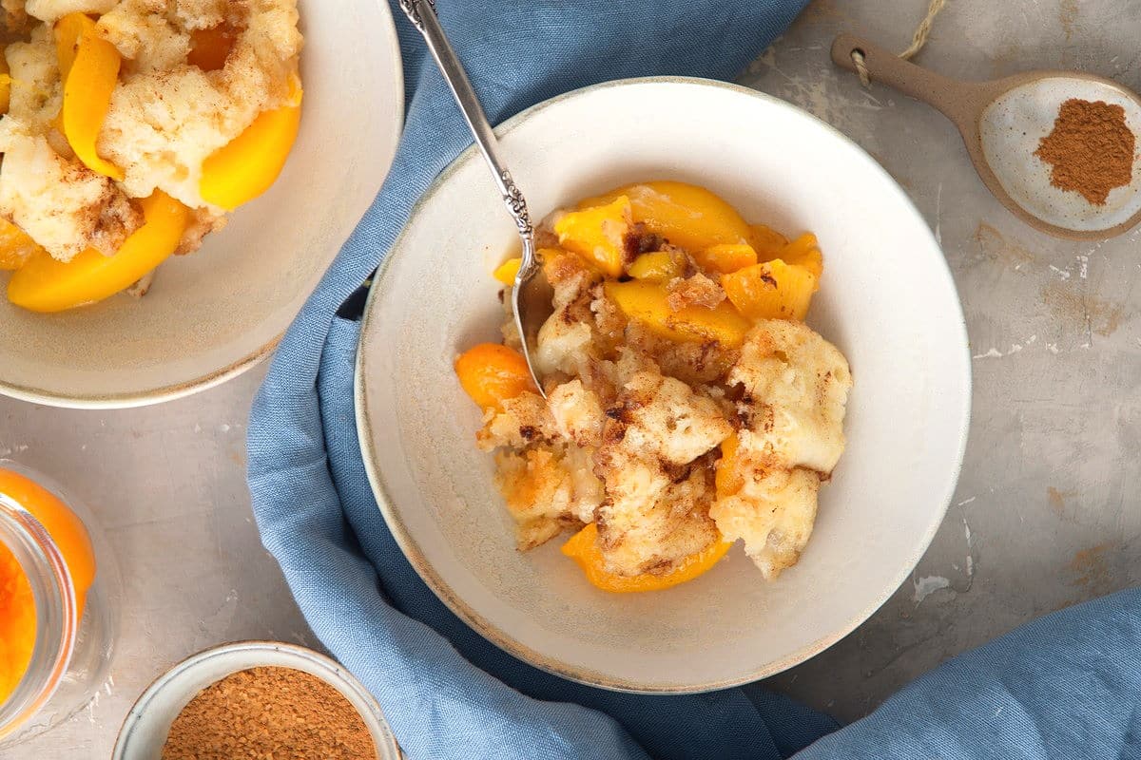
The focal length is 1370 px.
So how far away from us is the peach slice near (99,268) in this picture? 0.423 m.
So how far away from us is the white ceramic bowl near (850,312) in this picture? 0.445 m.
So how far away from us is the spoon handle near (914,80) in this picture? 0.468 m.
